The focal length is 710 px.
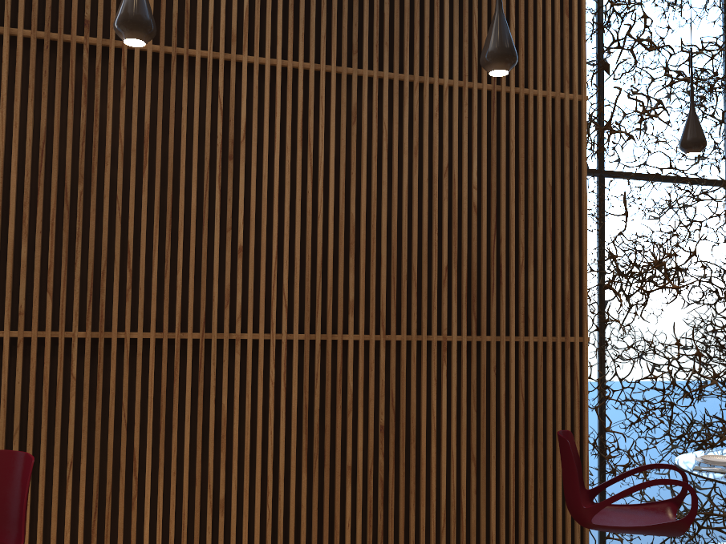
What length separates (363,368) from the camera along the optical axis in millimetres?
5062

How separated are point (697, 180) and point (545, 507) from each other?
3.24 meters

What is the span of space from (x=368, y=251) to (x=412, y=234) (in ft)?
1.16

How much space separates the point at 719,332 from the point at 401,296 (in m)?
2.90

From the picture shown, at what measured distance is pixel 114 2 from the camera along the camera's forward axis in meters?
4.72

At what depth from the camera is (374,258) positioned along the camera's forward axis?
16.7 ft

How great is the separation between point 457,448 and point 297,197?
2.17 meters

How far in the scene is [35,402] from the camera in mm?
4461

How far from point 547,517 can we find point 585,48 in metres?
3.68

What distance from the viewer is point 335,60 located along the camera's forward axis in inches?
201

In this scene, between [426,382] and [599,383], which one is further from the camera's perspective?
[599,383]

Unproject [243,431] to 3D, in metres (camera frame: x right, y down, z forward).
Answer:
(-0.81, 1.08, 4.80)

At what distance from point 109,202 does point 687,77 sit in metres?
4.78

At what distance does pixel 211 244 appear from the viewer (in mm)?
4829

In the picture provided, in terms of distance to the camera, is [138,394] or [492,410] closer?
[138,394]

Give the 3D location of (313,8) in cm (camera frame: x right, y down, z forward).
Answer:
(-35, -188, 509)

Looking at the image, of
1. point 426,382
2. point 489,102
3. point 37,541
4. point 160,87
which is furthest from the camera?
point 489,102

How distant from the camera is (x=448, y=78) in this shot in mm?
5409

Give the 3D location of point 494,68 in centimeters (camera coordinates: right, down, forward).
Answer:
(68, -105, 368)

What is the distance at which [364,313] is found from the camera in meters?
5.09

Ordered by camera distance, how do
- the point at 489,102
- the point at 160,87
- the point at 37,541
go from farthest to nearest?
the point at 489,102, the point at 160,87, the point at 37,541

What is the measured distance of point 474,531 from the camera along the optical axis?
5146 mm

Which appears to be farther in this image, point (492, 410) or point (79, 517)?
point (492, 410)
